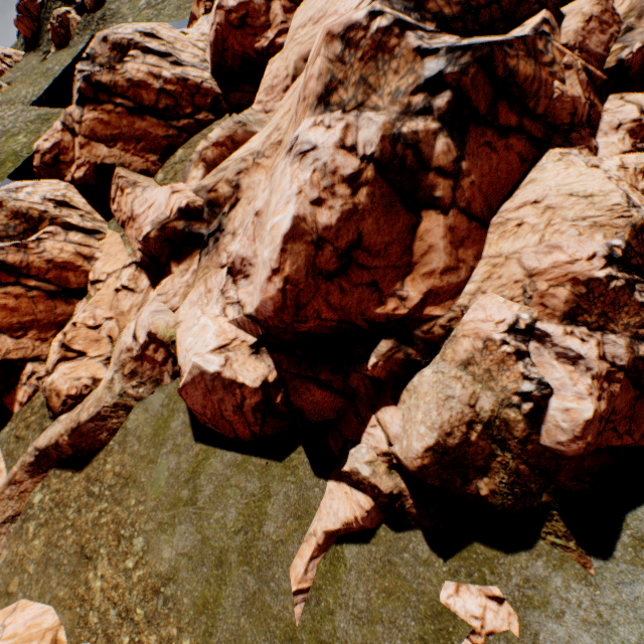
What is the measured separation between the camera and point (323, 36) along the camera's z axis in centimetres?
1105

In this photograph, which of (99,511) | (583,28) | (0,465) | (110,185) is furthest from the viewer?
(110,185)

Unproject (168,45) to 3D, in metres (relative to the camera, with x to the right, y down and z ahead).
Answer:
(-12.75, -22.95, 26.75)

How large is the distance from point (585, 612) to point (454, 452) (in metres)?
4.33

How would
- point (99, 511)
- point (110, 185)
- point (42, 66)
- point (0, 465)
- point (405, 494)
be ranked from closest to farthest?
point (405, 494) → point (99, 511) → point (0, 465) → point (110, 185) → point (42, 66)

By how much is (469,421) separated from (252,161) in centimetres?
1482

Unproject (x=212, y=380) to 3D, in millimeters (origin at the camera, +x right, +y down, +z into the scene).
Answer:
(-3992, 2152, 11773)

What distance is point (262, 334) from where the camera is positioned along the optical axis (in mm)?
12133

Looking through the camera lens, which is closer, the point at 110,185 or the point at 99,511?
the point at 99,511

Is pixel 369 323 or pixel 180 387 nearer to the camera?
pixel 369 323

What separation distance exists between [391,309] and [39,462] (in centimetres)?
1918

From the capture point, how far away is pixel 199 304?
15.2m

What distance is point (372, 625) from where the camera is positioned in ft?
28.1

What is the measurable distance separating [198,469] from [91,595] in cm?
627

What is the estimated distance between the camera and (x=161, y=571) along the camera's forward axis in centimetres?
1164

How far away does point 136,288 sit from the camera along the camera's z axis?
63.0 ft

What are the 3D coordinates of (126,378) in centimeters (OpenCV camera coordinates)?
(-967, 281, 1591)

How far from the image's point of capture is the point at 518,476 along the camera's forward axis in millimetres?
7773

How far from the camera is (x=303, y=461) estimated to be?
11.0 meters

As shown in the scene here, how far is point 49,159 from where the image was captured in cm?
2623

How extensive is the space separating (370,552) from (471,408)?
513 centimetres

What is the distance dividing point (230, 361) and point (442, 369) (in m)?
7.18

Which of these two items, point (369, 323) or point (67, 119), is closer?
point (369, 323)
